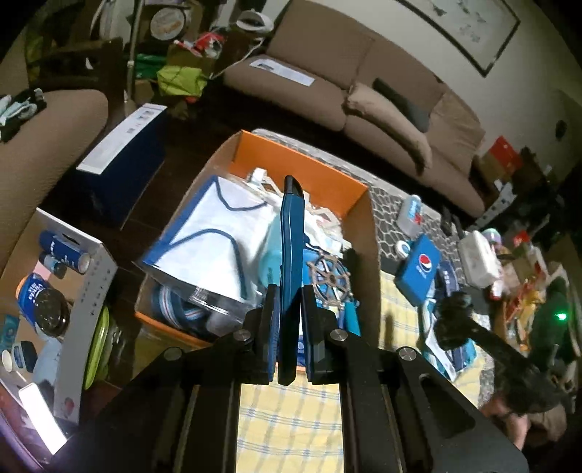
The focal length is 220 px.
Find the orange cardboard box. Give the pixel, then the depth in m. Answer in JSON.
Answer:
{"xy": [320, 167], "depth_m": 0.356}

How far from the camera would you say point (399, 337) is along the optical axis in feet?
1.106

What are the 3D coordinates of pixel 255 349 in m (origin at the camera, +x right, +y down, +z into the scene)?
(-0.012, 0.041, 0.073)

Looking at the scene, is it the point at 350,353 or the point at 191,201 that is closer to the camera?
the point at 350,353

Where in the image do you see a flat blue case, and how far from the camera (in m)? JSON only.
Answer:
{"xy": [292, 255], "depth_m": 0.123}

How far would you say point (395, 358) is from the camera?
65 millimetres

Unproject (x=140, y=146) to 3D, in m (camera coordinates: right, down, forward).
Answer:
(-0.491, -0.289, 0.582)

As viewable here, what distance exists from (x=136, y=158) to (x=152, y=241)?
29.0 cm

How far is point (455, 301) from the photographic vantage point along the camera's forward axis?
0.215 meters

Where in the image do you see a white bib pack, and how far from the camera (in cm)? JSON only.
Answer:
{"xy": [215, 226], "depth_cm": 21.5}

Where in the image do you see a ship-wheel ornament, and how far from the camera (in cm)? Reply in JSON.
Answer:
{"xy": [329, 278], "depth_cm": 25.4}

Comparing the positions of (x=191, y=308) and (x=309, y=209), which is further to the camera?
(x=309, y=209)

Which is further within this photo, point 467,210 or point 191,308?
point 467,210

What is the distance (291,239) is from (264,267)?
0.064 metres

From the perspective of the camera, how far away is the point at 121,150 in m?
0.475

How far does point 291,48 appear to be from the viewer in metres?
1.072

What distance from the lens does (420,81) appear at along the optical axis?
1.128 m

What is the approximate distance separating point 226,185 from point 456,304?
0.331 meters

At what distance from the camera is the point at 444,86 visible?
44.78 inches

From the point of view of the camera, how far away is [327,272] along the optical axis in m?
0.256
